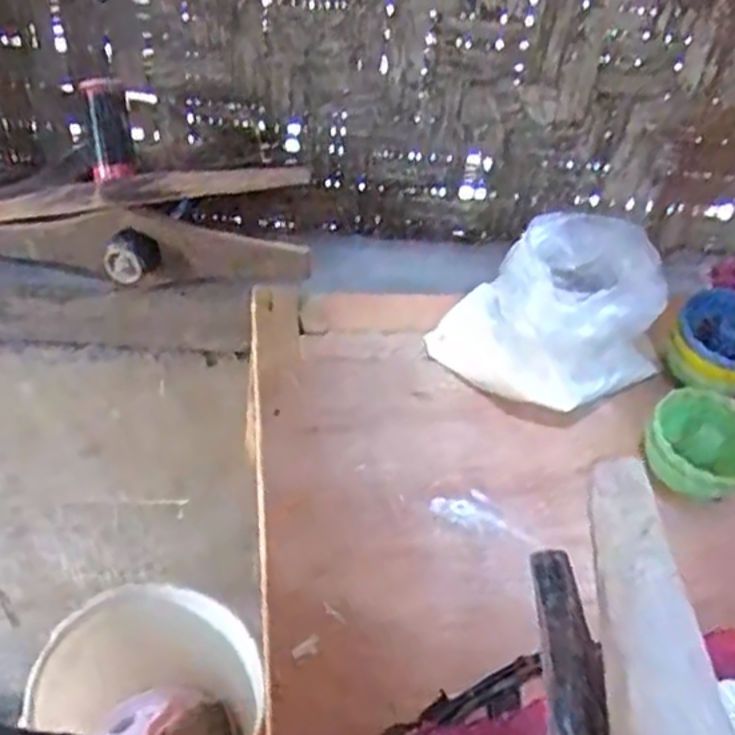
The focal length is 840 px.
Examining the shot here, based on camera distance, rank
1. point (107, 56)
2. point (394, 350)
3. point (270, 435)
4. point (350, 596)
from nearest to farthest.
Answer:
point (350, 596) → point (270, 435) → point (394, 350) → point (107, 56)

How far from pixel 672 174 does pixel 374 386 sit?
43.9cm

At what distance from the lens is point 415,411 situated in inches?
19.66

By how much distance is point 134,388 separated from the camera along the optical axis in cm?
76.7

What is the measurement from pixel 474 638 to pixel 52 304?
0.475m

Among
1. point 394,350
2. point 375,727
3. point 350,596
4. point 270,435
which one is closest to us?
point 375,727

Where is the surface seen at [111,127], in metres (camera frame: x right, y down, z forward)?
(-0.213, -0.200, 0.696)

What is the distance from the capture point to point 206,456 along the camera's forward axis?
0.834 meters

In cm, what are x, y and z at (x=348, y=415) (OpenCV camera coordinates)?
(-1.1, 2.8, 49.0)

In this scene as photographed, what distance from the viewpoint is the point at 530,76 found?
0.714m

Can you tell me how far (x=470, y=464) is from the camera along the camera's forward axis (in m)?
0.477

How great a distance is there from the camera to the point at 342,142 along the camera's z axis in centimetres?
74.0

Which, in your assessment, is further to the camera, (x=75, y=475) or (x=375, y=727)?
(x=75, y=475)

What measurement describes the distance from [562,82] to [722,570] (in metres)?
0.436

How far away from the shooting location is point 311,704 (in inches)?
14.60

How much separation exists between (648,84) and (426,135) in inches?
7.56

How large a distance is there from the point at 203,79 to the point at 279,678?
510 mm

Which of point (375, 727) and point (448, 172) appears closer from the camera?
point (375, 727)

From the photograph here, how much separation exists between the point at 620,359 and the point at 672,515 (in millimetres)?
98

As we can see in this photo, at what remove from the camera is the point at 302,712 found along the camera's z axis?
367 millimetres

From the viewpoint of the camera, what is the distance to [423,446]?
0.482m

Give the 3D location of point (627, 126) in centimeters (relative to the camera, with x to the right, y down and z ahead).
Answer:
(22.9, -21.3, 75.1)
